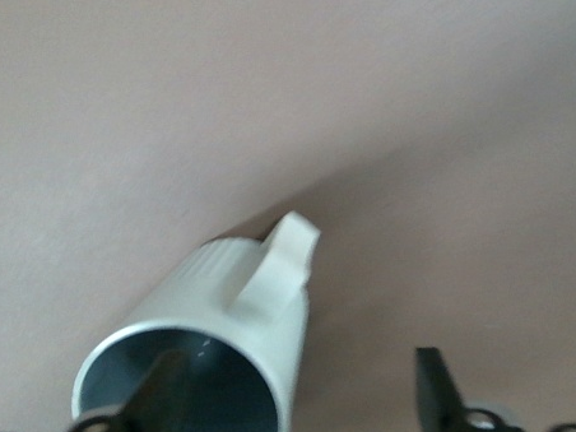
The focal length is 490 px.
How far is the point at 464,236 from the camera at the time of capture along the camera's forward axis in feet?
0.79

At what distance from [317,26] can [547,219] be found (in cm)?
14.6

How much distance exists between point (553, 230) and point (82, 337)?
0.26m

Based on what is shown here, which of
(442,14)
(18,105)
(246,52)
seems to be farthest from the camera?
(18,105)

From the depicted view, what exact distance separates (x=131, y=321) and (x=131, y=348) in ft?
0.07

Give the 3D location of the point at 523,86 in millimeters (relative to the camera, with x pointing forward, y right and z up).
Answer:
(217, 110, 61)

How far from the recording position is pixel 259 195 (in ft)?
0.83

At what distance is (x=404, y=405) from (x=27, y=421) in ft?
0.73

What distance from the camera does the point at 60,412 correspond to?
12.14 inches

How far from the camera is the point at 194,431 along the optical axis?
0.653 feet

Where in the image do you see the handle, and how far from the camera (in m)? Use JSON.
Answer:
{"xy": [279, 265], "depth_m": 0.183}

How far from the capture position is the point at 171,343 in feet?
0.70

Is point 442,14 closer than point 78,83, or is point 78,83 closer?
point 442,14

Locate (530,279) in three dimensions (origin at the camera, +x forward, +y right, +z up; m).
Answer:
(0.242, 0.124, -0.033)

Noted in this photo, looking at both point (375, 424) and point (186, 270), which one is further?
point (375, 424)

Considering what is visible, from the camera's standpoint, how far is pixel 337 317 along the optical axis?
266mm

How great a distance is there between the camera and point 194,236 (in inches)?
10.37

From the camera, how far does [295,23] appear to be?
8.94 inches
